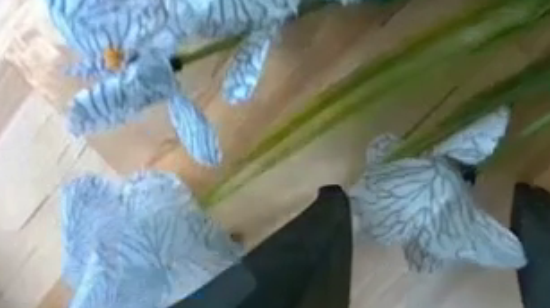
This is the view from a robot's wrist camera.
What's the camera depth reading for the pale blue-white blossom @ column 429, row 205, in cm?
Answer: Around 9.0 cm.
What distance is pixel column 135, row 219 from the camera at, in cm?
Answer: Around 11.8 cm.
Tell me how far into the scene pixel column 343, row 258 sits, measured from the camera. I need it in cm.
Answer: Around 8.8 cm.
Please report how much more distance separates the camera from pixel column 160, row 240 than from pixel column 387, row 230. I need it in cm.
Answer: Around 2.2 cm.
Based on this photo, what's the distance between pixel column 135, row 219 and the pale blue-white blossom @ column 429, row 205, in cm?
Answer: Around 5.8 cm.
